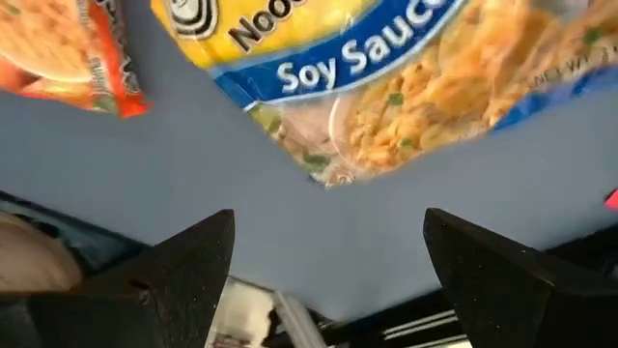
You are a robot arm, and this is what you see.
Along the tool axis, the packet at pixel (372, 80) sits beyond the tool tip by 1 cm.
The lateral move that lines the hand up with the packet at pixel (372, 80) is 1 cm to the right.
Relative to where the jaws point in the wrist view, the packet at pixel (372, 80) is 5 cm up.
